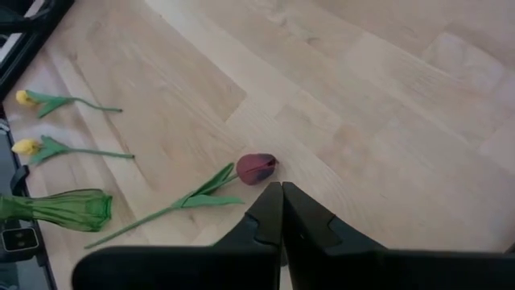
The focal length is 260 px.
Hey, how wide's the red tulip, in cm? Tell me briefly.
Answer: 4.4 cm or so.
